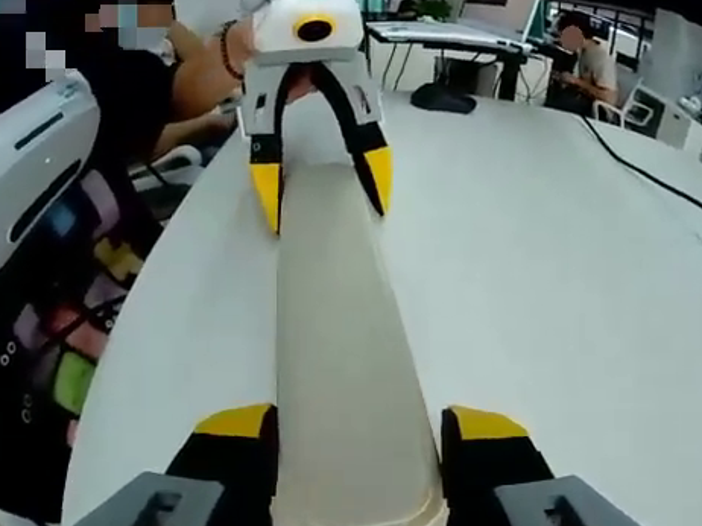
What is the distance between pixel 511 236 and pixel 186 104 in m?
0.411

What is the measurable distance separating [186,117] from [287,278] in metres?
0.357

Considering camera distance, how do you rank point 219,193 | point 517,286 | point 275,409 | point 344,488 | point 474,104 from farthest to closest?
1. point 474,104
2. point 219,193
3. point 517,286
4. point 275,409
5. point 344,488

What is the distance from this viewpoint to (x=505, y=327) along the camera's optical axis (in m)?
0.171

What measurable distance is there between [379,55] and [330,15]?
188.4 cm

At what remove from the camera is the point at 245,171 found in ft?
1.027

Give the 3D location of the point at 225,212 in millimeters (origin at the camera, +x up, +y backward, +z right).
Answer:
(44, -262, -109)

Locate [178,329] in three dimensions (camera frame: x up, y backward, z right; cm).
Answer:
(-4.1, -17.6, -10.7)

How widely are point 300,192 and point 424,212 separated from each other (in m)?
0.100

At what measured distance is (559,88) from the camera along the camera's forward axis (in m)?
1.586

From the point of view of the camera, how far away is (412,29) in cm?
44.1

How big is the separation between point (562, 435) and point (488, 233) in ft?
0.518

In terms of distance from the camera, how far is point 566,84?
61.91 inches

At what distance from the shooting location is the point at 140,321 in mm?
180

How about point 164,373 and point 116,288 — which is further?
point 116,288

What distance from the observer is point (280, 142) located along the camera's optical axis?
21.7 centimetres

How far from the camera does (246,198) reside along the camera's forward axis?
0.903 ft

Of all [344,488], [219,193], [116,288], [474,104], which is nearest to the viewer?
[344,488]

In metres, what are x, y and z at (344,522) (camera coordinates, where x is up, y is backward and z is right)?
(-0.082, -0.077, -0.003)

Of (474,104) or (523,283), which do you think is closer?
(523,283)

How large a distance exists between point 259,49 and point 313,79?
66 millimetres

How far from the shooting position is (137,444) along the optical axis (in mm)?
121

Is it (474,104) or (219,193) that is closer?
(219,193)
